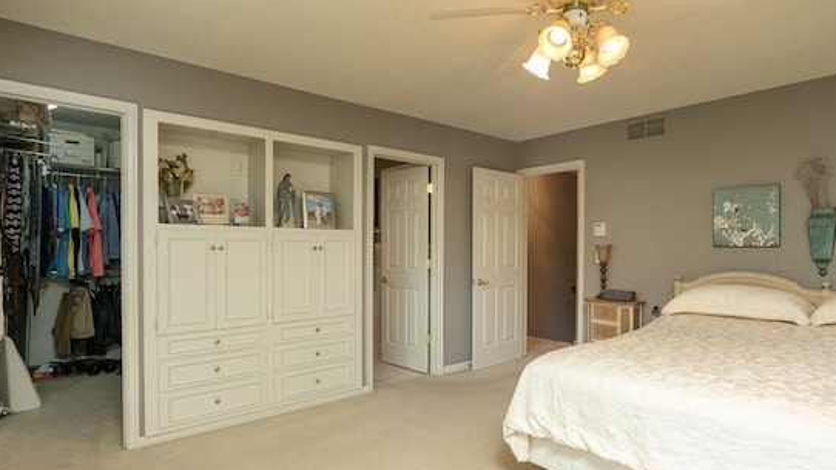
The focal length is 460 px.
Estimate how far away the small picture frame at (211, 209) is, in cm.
337.1
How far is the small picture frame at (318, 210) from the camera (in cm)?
385.7
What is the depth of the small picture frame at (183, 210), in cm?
326.0
